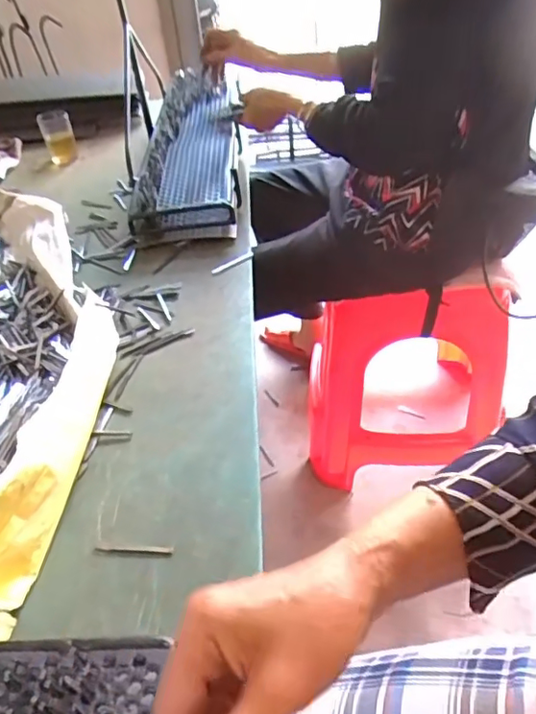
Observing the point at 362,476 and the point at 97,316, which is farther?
the point at 362,476

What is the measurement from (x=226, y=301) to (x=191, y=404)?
189mm

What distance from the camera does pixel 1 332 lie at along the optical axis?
0.65 meters

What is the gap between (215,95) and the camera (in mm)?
1119

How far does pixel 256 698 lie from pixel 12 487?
0.935 feet

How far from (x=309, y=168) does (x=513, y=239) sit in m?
0.50

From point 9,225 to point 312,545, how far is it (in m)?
0.84

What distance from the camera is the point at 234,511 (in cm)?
47.1

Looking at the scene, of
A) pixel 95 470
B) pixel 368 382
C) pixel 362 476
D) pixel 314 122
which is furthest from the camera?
pixel 368 382

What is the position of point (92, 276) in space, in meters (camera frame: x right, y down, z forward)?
(-0.240, -0.110, 0.774)

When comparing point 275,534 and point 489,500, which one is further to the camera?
point 275,534

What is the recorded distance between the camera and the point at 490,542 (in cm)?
31.4

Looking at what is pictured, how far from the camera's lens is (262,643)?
0.25 m

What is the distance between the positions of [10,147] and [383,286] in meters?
0.85

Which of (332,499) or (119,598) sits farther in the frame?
(332,499)

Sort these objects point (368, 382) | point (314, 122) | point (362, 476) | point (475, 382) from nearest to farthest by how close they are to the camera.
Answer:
point (314, 122) → point (475, 382) → point (362, 476) → point (368, 382)

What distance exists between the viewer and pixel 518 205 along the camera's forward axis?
83.1 cm

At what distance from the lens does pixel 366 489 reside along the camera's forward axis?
1194 millimetres

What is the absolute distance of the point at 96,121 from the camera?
1.31 metres

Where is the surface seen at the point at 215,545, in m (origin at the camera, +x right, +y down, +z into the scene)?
(-0.042, 0.151, 0.454)

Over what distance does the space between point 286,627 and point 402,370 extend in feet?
4.73

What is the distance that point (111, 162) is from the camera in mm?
1154

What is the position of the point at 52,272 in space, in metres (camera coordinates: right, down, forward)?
(-0.277, -0.109, 0.726)
